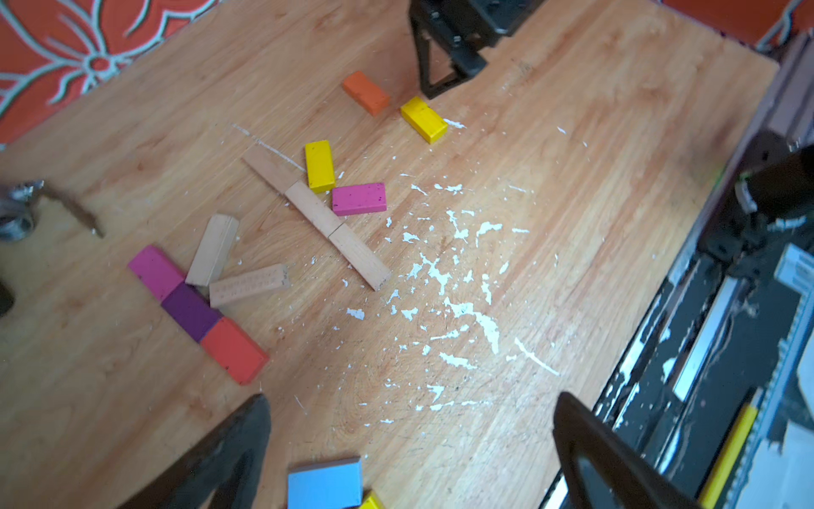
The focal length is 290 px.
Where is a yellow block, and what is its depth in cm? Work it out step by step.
Pixel: (319, 166)
Edge pixels: (316, 142), (324, 193)
Apparent size = √((324 - 316)² + (193 - 142)²) = 52 px
Actual size ≈ 6.2 cm
Depth = focal length · actual size / apparent size = 290 · 6.2 / 52 = 34.6 cm
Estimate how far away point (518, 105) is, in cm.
38.6
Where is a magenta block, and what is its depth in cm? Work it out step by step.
Pixel: (358, 199)
Edge pixels: (332, 202), (385, 196)
Apparent size = √((385 - 332)² + (202 - 196)²) = 53 px
Actual size ≈ 6.1 cm
Depth = focal length · actual size / apparent size = 290 · 6.1 / 53 = 33.4 cm
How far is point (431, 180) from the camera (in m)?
0.35
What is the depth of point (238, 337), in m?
0.28
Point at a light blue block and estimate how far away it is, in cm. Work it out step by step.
Pixel: (324, 485)
Edge pixels: (287, 481), (363, 481)
Apparent size = 363 - 287 = 76 px
Actual size ≈ 6.4 cm
Depth = focal length · actual size / apparent size = 290 · 6.4 / 76 = 24.4 cm
